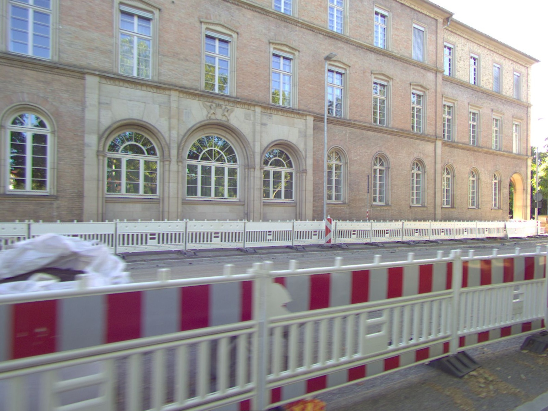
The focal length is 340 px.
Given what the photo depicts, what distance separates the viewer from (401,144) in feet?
65.9

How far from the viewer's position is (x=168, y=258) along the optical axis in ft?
33.0

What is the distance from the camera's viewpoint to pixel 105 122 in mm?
11650

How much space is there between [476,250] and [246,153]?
33.5ft

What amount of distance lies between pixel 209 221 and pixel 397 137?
1330 cm

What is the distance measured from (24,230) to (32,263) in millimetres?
1021

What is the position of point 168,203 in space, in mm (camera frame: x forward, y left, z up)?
(12765, 4056, 54)

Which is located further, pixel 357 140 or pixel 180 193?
pixel 357 140

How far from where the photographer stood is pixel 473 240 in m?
19.1

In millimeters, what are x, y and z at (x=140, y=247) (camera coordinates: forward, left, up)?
(10387, 4185, -1274)

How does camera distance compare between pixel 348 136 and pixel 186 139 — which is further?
pixel 348 136

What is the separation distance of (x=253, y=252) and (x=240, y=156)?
4.96 metres

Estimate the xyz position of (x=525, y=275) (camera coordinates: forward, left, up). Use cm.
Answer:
(407, -294, -79)

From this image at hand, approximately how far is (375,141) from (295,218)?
8.26 metres

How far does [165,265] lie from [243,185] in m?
6.40

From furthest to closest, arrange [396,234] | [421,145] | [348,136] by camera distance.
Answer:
[421,145]
[348,136]
[396,234]

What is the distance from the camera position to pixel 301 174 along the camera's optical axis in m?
16.2

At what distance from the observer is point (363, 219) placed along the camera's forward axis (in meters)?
15.5

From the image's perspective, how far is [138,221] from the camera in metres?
10.3

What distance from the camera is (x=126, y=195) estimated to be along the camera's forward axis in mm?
12395

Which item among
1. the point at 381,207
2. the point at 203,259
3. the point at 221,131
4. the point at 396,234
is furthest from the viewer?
the point at 381,207

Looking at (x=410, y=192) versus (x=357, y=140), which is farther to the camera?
(x=410, y=192)

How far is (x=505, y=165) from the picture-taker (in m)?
27.1
